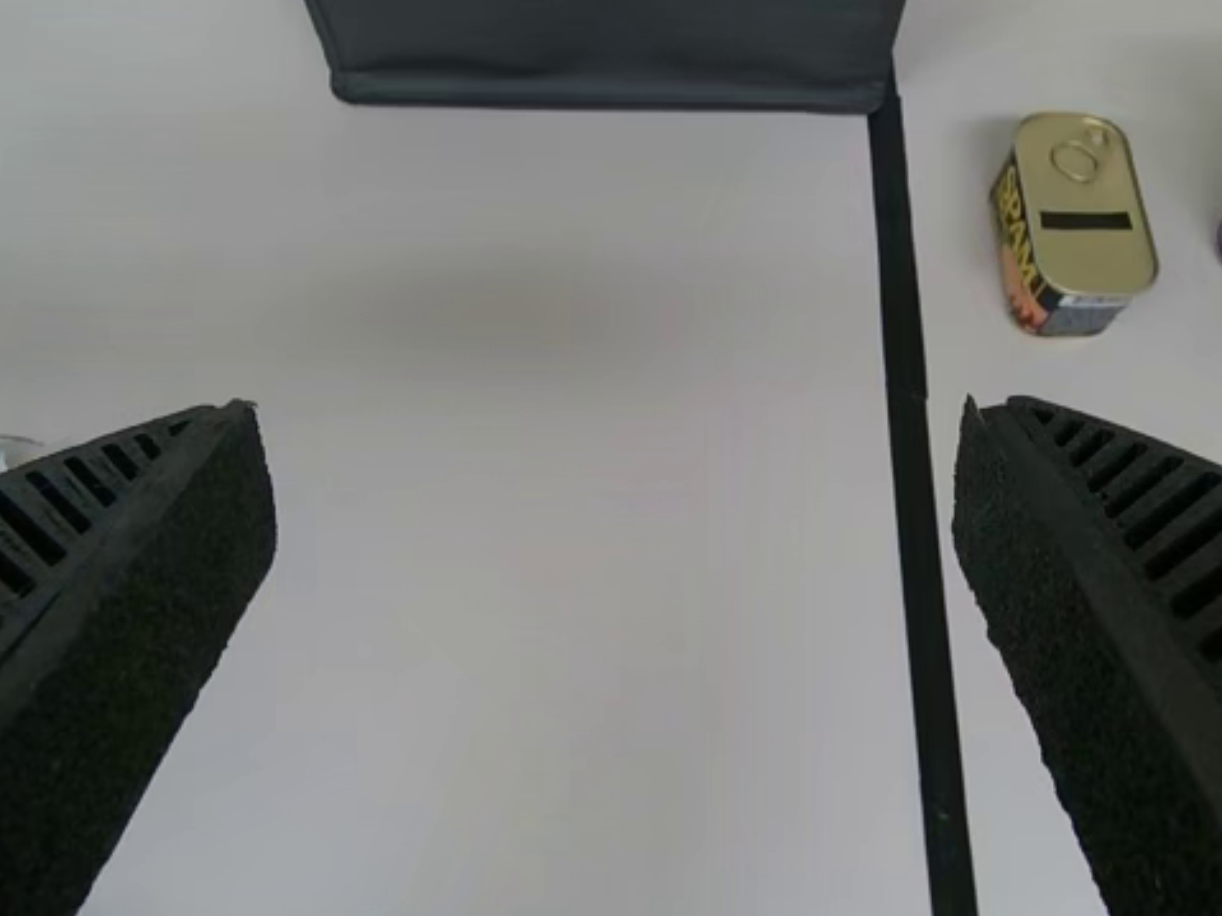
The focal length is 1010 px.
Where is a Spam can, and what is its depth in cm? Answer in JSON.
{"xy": [1072, 223], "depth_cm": 46.4}
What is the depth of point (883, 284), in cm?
50.2
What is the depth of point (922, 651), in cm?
42.6
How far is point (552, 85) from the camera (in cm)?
53.6
